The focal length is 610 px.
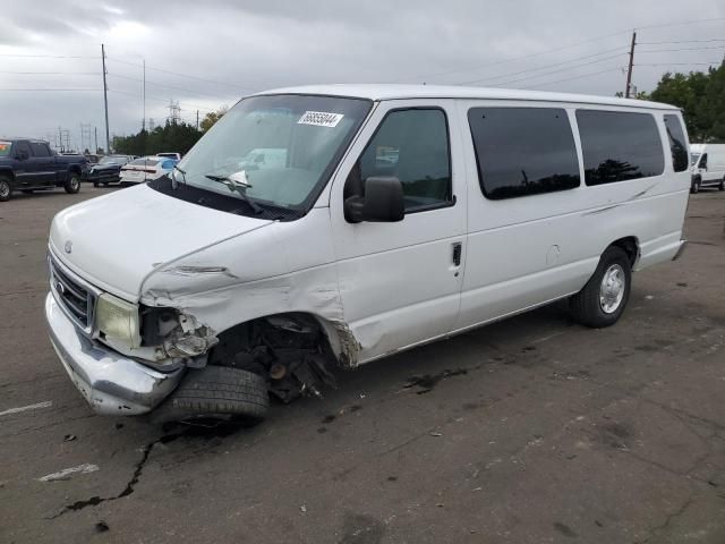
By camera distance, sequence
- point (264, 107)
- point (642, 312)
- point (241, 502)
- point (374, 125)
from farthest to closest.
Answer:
point (642, 312)
point (264, 107)
point (374, 125)
point (241, 502)

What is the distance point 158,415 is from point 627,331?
178 inches

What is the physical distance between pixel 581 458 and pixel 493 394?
915 millimetres

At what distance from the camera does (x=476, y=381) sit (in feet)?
15.1

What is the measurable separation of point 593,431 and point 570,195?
1.99 meters

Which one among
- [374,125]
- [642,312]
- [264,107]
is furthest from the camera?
[642,312]

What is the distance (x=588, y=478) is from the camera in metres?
3.34

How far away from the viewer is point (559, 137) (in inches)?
195

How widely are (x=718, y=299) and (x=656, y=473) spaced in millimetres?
4604

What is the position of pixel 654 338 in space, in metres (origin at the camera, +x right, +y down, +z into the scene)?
(2.72, 0.62, 5.72)

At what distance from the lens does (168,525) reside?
2863 millimetres

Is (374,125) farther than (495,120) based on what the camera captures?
No

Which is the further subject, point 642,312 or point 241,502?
point 642,312

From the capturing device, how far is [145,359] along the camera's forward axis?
3.09 m

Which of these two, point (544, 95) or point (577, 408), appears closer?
point (577, 408)

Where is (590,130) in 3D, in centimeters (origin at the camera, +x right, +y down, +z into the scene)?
(196, -121, 527)

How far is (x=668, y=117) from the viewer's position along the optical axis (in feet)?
20.6

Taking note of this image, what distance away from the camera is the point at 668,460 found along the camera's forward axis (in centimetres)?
355

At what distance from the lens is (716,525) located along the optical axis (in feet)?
9.78

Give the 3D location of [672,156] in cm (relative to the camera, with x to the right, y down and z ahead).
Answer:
(315, -117, 622)

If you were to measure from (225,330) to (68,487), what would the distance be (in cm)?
112

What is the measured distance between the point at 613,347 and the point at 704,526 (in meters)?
2.60

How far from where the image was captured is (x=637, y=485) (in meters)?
3.29
